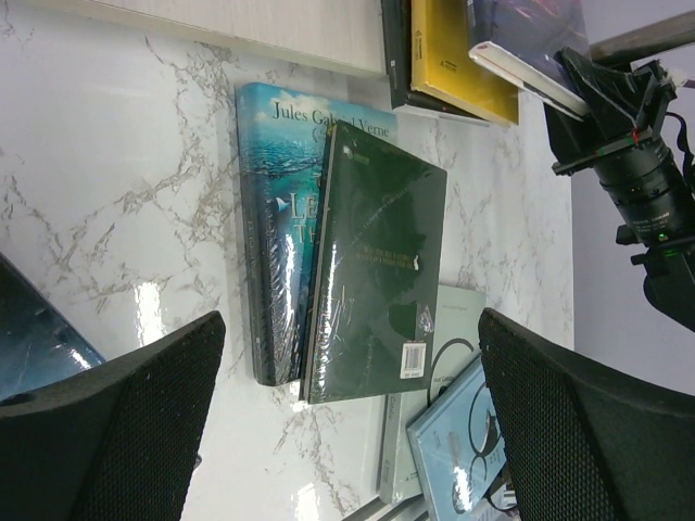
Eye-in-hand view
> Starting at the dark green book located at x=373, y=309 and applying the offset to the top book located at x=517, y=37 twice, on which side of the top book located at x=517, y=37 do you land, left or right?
right
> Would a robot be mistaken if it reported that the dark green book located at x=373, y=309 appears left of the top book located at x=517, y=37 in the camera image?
no
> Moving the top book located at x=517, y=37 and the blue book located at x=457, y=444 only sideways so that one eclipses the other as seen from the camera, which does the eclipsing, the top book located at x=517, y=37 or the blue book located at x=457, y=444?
the top book
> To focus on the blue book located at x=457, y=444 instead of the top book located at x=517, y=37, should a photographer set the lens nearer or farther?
farther
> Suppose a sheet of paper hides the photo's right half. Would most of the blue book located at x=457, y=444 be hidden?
yes
